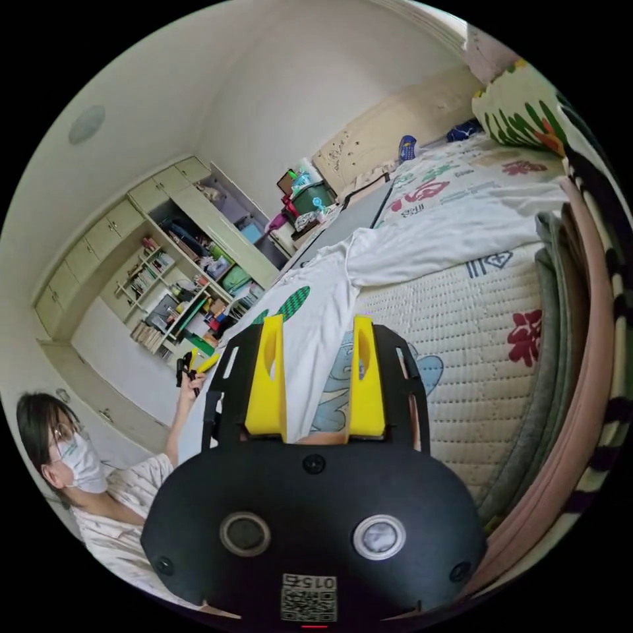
<question>Guess how far the spot at pixel (193,235) is from the lens. Round it. Write numbers in words.</question>
<answer>three hundred six centimetres</answer>
<question>Let me know the depth of the spot at pixel (364,156). Round it. Write numbers in words.</question>
<answer>one hundred eighty-eight centimetres</answer>
<question>Say how far the spot at pixel (364,156) is from the spot at pixel (193,235). Round it. Write numbers in words.</question>
<answer>three hundred forty centimetres</answer>
<question>Is the spot at pixel (277,266) farther from the camera than the spot at pixel (475,285), or is it the other way around?</question>
<answer>the spot at pixel (277,266)</answer>
<question>How far are the spot at pixel (475,285) and the spot at pixel (299,153) from each other? Round it. Write numbers in words.</question>
<answer>three hundred forty-three centimetres</answer>
